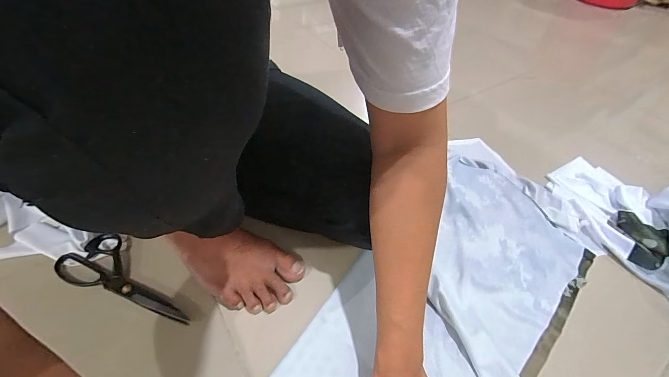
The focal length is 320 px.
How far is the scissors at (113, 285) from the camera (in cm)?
44.5
